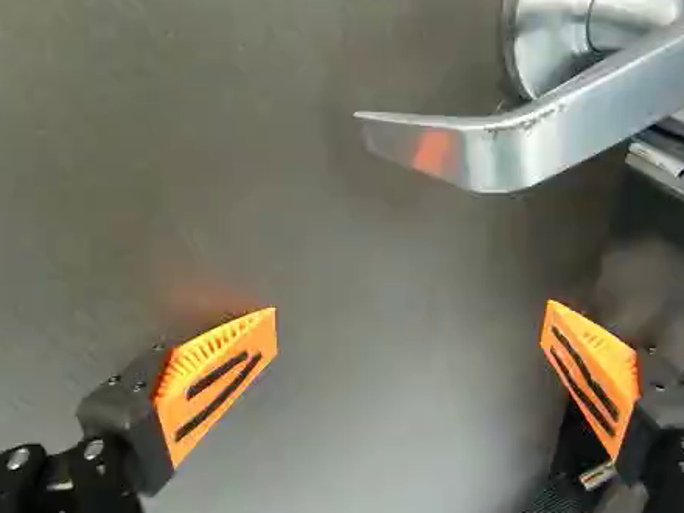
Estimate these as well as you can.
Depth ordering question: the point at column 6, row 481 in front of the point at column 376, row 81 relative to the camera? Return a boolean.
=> True
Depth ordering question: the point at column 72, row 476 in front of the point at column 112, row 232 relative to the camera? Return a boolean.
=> True
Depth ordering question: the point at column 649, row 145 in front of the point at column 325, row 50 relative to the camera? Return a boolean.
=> False
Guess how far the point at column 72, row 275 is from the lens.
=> Around 0.198 meters.
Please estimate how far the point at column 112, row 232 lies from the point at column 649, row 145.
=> Around 0.672 meters.
